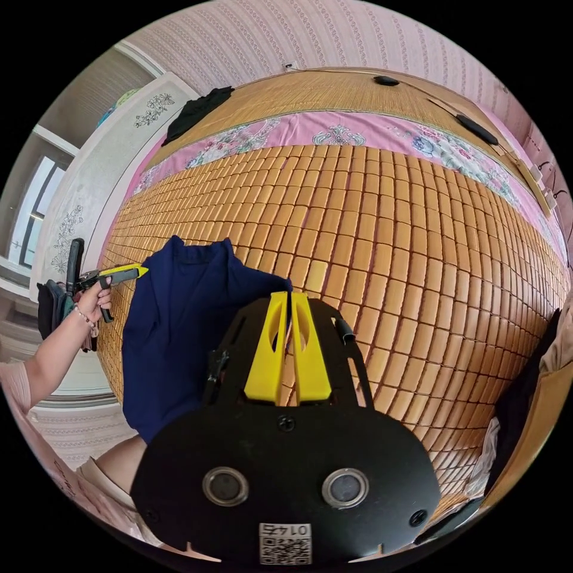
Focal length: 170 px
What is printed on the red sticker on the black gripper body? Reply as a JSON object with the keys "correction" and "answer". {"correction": "The sticker is white, not red", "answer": "A QR-style code with a short label above it"}
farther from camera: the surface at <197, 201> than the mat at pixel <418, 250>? yes
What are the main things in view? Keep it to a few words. Tiled mat, dark blue garment, grippers, person's arm, floral fabric
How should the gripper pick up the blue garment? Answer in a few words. Pinch an edge and lift gently
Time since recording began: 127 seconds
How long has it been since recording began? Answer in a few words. 127 seconds
